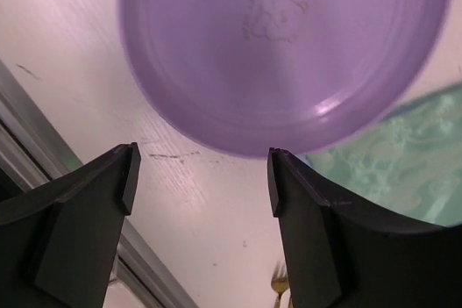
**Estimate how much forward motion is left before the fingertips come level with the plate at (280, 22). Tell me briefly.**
Around 0.111 m forward.

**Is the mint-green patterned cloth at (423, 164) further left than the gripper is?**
No.

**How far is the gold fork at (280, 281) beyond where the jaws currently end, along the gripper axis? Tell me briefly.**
About 0.013 m, forward only.

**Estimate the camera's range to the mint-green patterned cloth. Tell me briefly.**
Looks like 0.291 m.

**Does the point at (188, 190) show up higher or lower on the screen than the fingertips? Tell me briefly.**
The point at (188, 190) is lower in the picture.

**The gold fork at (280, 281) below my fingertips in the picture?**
Yes.

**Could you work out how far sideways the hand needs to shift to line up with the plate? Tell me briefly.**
It comes to 0.048 m right.

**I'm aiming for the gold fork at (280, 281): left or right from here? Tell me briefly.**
I'm going with right.

